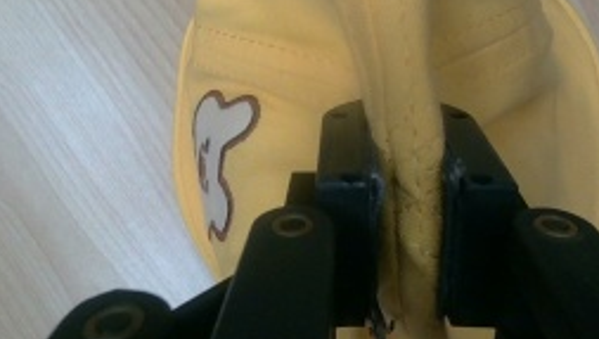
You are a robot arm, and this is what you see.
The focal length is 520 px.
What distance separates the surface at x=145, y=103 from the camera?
25.3 cm

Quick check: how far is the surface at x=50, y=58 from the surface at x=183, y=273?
12.2 cm

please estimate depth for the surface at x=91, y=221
25.4 cm

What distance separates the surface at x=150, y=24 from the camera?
25.3 cm

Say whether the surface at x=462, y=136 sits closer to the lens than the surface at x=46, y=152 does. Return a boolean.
True

